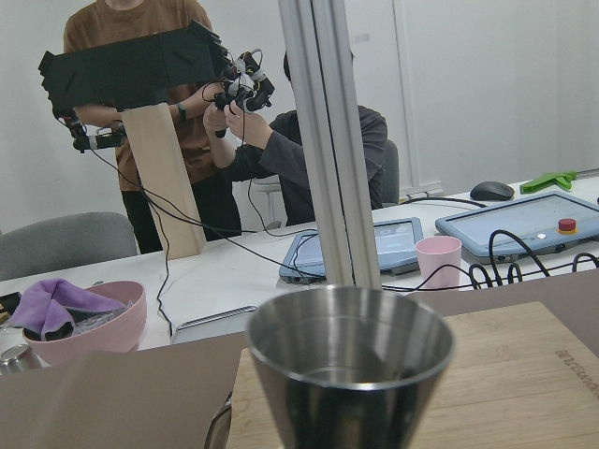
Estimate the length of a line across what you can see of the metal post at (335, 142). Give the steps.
Actual size ≈ 6.2 cm
Endpoints: (304, 148), (363, 138)
Size in pixels = √((363 − 304)² + (148 − 138)²) = 60 px
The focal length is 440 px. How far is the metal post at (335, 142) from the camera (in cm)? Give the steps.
Distance = focal length × actual size / size in pixels = 440 × 6.2 / 60 = 45.5 cm
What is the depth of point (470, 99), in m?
2.31
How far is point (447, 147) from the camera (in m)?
2.39
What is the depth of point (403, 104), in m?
2.31
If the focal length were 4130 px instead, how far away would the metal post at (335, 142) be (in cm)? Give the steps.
Distance = focal length × actual size / size in pixels = 4130 × 6.2 / 60 = 426.8 cm
